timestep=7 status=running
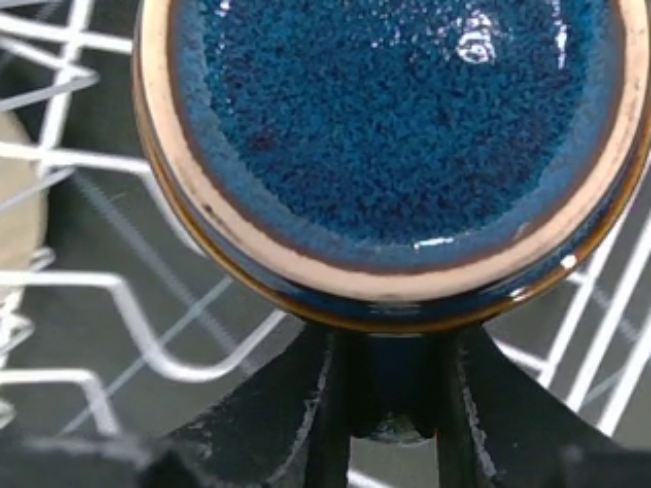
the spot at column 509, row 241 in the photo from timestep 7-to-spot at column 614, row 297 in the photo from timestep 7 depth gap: 0.16 m.
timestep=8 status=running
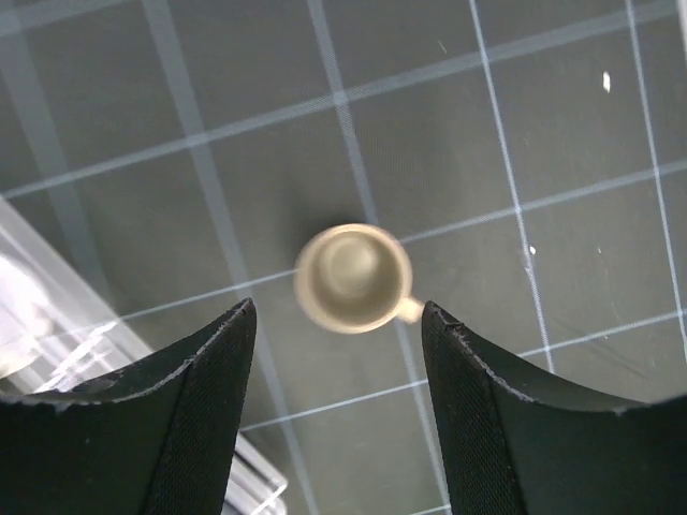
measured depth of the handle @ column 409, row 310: 0.26 m.
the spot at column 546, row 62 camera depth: 0.29 m.
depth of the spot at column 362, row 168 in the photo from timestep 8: 0.30 m.
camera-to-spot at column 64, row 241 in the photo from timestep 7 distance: 0.30 m.
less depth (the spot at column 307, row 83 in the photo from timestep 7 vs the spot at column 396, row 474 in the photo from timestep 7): The spot at column 307, row 83 in the photo from timestep 7.
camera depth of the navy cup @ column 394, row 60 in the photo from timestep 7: 0.08 m.
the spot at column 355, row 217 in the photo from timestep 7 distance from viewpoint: 0.08 m.
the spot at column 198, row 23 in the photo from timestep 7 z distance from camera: 0.08 m.
